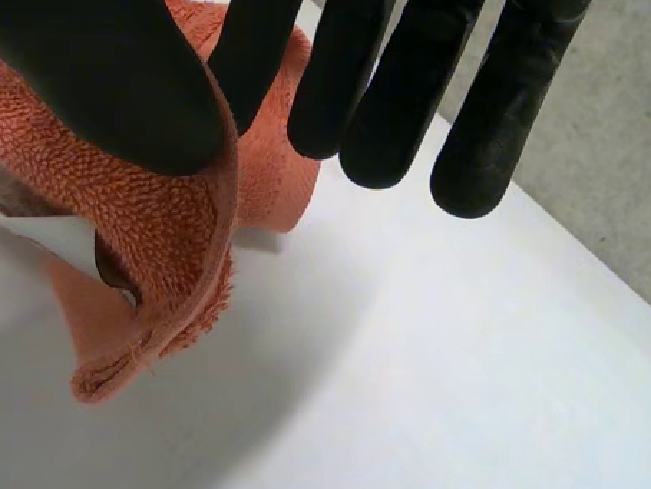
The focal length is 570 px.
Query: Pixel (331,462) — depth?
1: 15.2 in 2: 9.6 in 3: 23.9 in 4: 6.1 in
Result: 2
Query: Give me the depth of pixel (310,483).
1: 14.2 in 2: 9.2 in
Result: 2
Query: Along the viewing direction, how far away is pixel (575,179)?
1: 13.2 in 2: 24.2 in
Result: 2
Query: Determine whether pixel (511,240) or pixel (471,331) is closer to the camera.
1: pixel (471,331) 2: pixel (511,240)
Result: 1
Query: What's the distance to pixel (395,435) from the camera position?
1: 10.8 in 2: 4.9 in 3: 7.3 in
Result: 1
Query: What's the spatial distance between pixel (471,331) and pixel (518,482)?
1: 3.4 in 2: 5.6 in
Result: 1
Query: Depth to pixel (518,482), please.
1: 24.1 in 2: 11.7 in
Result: 2
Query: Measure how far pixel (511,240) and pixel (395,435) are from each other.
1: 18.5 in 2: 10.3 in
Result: 2
